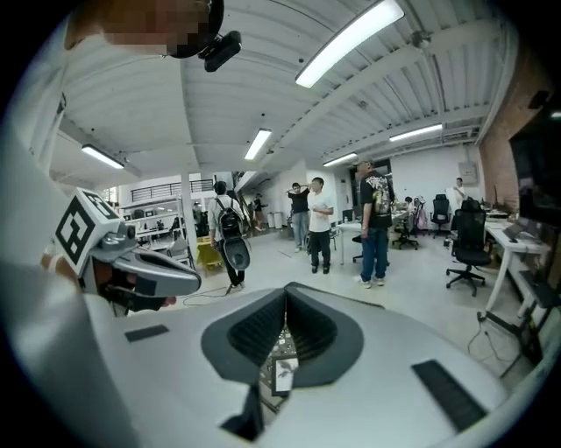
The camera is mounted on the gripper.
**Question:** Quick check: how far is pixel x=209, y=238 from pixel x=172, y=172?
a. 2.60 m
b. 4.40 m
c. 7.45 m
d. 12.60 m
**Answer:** a

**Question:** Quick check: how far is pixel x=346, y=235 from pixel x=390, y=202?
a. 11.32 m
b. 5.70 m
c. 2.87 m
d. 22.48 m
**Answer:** c

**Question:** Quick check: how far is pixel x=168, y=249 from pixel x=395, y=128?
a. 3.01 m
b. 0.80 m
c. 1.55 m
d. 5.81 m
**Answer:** d

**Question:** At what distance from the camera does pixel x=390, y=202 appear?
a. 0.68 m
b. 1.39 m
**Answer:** b

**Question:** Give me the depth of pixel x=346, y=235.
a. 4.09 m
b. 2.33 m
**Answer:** a

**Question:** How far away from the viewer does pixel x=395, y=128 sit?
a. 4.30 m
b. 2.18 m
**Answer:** b

